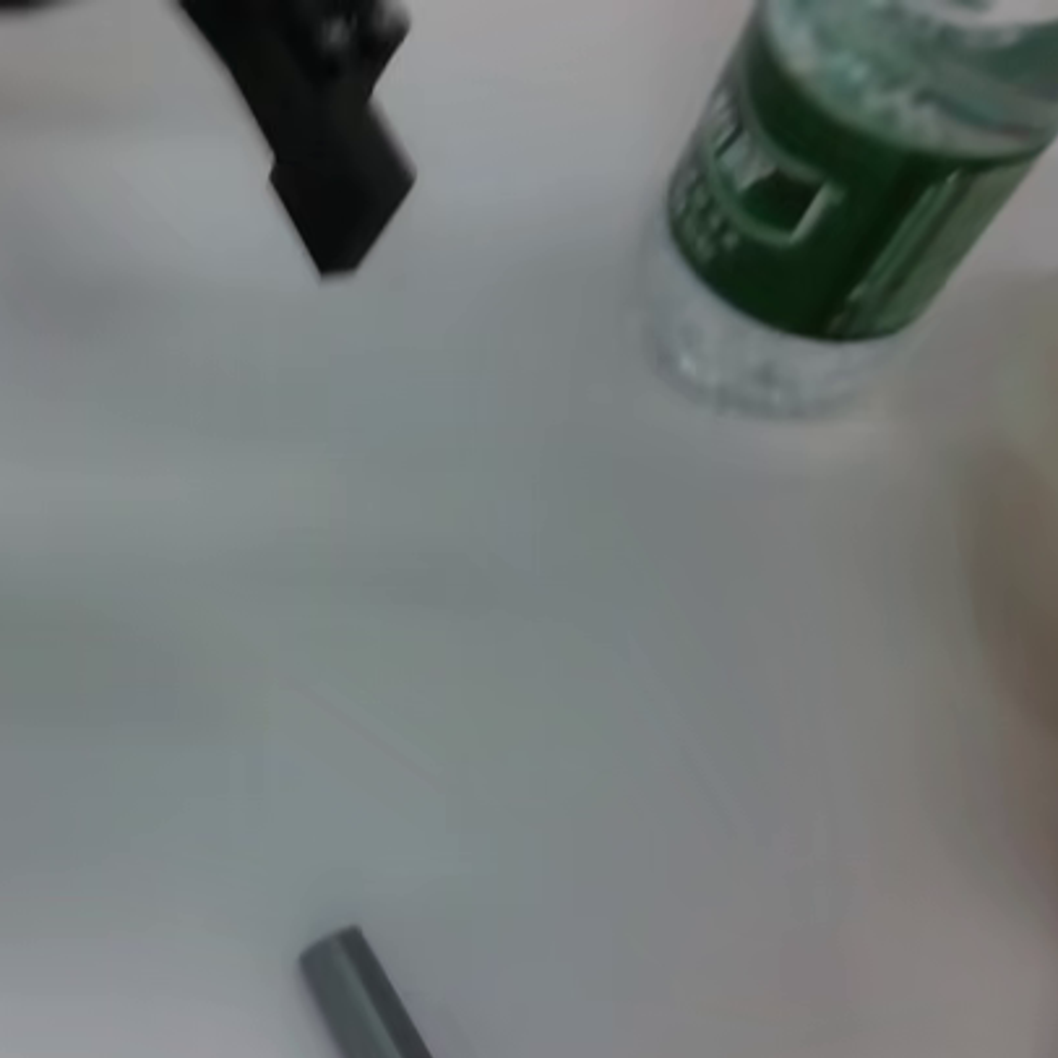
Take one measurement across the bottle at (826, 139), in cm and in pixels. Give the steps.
Physical size ≈ 5.6 cm
Edge pixels: (728, 63), (967, 248)
Apparent size = sqrt((967 - 728)^2 + (248 - 63)^2) = 302 px
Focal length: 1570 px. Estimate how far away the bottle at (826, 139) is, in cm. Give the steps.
Depth = focal length * physical size / apparent size = 1570 * 5.6 / 302 = 29.1 cm
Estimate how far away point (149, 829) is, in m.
0.282
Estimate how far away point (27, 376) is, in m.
0.323
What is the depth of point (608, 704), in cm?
30.6
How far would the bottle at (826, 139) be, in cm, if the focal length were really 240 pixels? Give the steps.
Depth = focal length * physical size / apparent size = 240 * 5.6 / 302 = 4.5 cm
